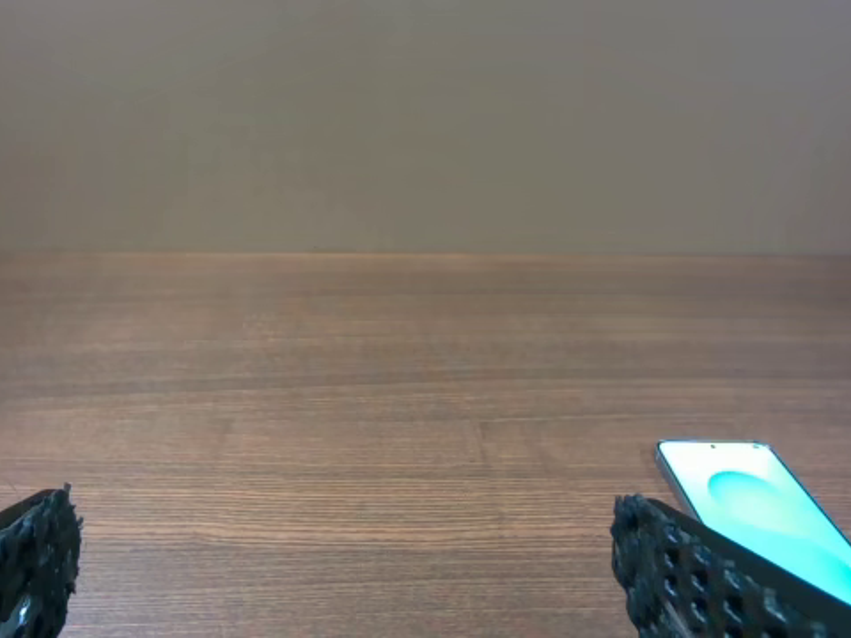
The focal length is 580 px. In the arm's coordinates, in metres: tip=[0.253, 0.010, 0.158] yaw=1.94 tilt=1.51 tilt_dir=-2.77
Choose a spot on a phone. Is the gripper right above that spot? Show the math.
Phone: at (743, 495)
Going straight down, the gripper lands: below the picture
Offset right in the picture ~ 0.214 m
Offset up in the picture ~ 0.163 m
Picture right, in the arm's axes = (cos(yaw), sin(yaw)) = (cos(1.94), sin(1.94)) = (-0.361, 0.933)
Picture up, in the arm's axes = (-sin(yaw), cos(yaw)) = (-0.933, -0.361)
Move = offset right * picture right + offset up * picture up = 0.214 * (-0.361, 0.933) + 0.163 * (-0.933, -0.361) = (-0.229, 0.141) m
Target = tip + move = (0.253, 0.010) + (-0.229, 0.141) = (0.024, 0.151) m
Distance to move = sqrt((-0.229)**2 + 0.141**2) = 0.269 m
Lined up (within 0.02 m)? 0.269 >= 0.02, so no
